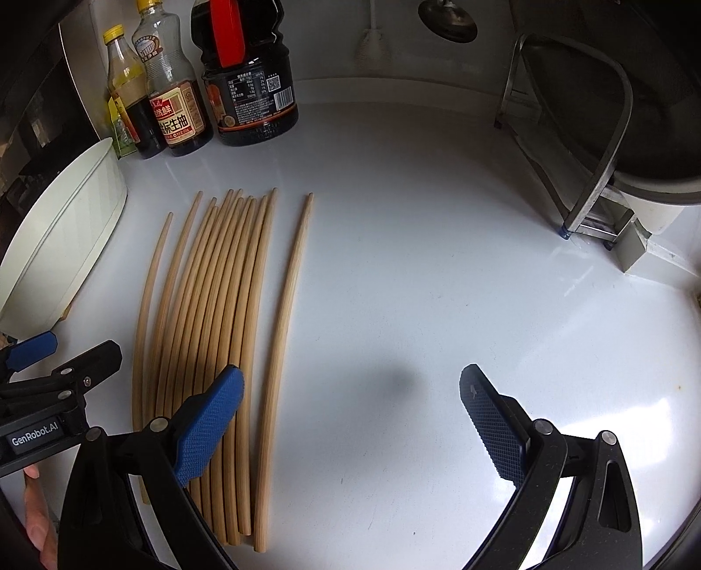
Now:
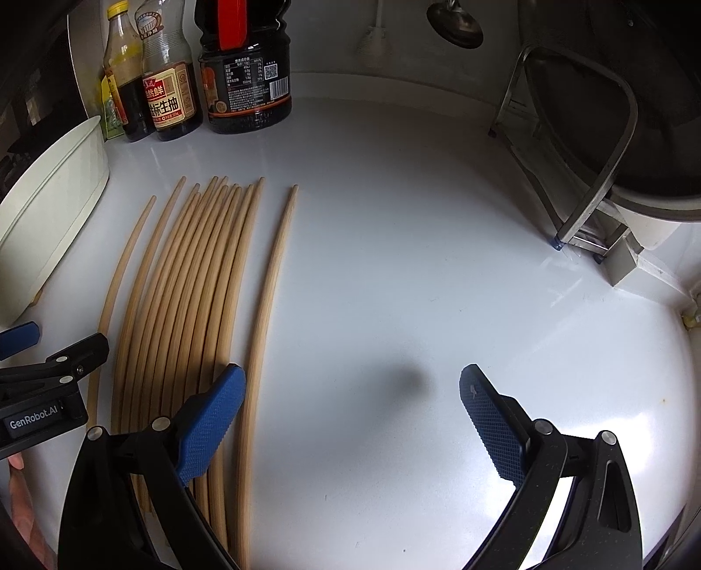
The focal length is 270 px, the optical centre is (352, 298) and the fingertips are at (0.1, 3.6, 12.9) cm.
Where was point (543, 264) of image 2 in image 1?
[552, 254]
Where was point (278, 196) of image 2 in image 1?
[294, 205]
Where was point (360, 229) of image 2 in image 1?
[372, 231]
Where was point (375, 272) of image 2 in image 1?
[386, 272]
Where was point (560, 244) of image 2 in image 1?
[567, 233]
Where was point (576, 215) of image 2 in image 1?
[581, 204]
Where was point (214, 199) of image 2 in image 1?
[232, 212]
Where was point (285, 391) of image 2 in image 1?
[304, 390]
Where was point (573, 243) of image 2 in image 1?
[580, 231]
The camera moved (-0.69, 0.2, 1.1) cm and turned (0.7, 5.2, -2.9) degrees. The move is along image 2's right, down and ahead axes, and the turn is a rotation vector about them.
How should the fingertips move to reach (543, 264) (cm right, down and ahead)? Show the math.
Match in image 1: (552, 254)
Lens distortion: too large to triangulate
Depth ≈ 17.4 cm
Right of the camera ≈ 15.2 cm
Down from the camera ≈ -2.7 cm
Offset = (right, down, depth) - fingertips = (15.2, -2.7, 17.4) - (0.1, 3.6, 12.9) = (15.1, -6.3, 4.5) cm
If I closed now, would that point be between the fingertips? no
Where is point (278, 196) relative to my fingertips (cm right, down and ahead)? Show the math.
Match in image 1: (294, 205)
Lens distortion: small
With the camera's turn undone = (294, 205) rotated by (-0.7, -5.2, 2.9) degrees = (273, 203)
Disparity in y = 203 - 196 = 7 px, too small to triangulate
Depth ≈ 18.3 cm
Right of the camera ≈ -5.4 cm
Down from the camera ≈ -7.5 cm
Offset = (right, down, depth) - fingertips = (-5.4, -7.5, 18.3) - (0.1, 3.6, 12.9) = (-5.5, -11.1, 5.4) cm
If I closed now, would that point be between the fingertips? no
